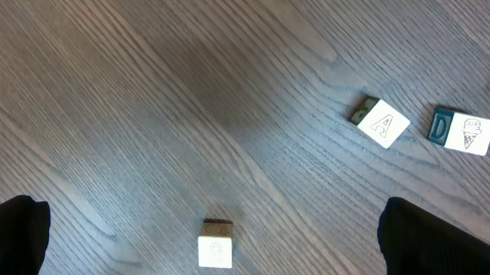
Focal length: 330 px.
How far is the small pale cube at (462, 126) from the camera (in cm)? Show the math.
True size ≈ 2.9 cm
Opposite edges: (457, 149), (465, 114)
Apparent size = √((465 − 457)² + (149 − 114)²) = 36 px
Distance from the camera = focal length × true size / apparent size = 330 × 2.9 / 36 = 26.6 cm
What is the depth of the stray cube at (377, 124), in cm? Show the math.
True size ≈ 2.9 cm
Opposite edges: (369, 135), (391, 106)
Apparent size = √((391 − 369)² + (135 − 106)²) = 36 px
Distance from the camera = focal length × true size / apparent size = 330 × 2.9 / 36 = 26.6 cm
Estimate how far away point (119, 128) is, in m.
0.339
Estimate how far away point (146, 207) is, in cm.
34.2
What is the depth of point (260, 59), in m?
0.313
